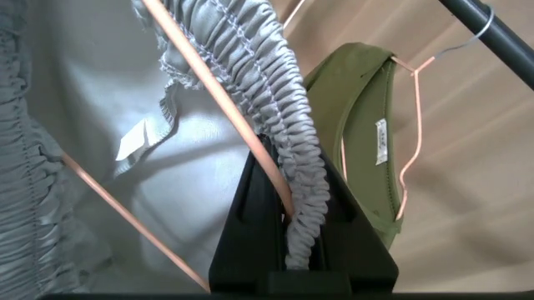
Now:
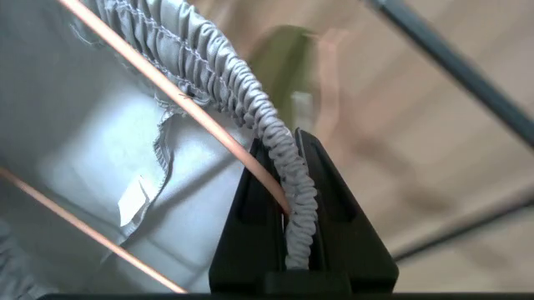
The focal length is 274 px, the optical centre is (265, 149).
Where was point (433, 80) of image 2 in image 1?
[519, 116]
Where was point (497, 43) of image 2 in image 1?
out of view
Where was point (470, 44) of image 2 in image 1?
out of view
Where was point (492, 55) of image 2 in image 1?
out of view
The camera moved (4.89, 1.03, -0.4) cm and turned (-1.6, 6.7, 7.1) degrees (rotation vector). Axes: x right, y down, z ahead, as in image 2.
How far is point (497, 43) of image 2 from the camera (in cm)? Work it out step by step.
Match in image 1: out of view, so can't triangulate
Depth by eye ≈ 43.1 cm
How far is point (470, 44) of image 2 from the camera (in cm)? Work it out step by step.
Match in image 1: out of view, so can't triangulate
Depth by eye ≈ 44.5 cm
